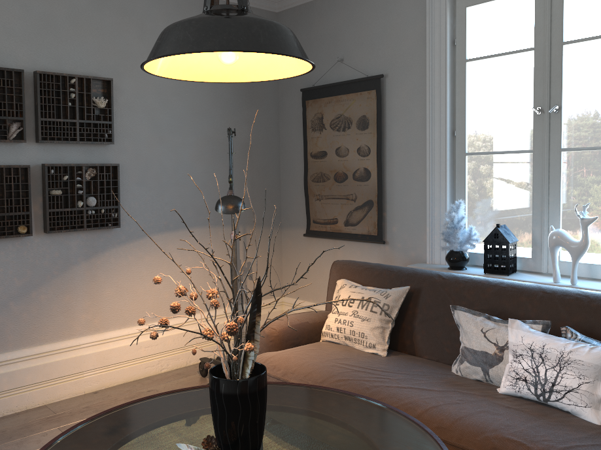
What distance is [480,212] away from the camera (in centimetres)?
349

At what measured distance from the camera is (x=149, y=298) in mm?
3965

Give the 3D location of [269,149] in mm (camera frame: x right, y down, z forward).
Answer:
(-252, -601, 4626)

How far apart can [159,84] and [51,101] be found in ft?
2.56

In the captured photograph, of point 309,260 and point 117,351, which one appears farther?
point 309,260

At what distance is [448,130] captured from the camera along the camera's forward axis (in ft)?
11.7

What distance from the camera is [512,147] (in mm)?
3320

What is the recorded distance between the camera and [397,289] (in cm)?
304

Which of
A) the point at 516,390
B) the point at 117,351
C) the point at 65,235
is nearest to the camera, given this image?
the point at 516,390

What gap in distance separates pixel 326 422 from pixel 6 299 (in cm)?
223

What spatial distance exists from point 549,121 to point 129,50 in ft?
8.55

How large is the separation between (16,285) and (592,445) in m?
3.01

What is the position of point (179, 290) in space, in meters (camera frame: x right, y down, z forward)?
(-0.39, 0.21, 1.86)

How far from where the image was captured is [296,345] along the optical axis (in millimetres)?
3180

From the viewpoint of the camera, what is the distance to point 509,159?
10.9 ft

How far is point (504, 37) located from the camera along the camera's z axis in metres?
3.30

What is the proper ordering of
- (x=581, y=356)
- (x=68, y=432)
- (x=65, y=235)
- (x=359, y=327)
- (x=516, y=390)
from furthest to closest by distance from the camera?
(x=65, y=235) → (x=359, y=327) → (x=516, y=390) → (x=581, y=356) → (x=68, y=432)

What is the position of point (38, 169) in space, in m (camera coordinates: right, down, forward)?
(-1.56, -0.33, 3.41)

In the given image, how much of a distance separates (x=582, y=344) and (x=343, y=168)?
2.24m

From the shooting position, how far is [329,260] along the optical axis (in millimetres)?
4384

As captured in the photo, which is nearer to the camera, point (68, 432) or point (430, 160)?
point (68, 432)

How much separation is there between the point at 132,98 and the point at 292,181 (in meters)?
1.42

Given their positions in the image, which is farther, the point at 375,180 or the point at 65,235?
the point at 375,180
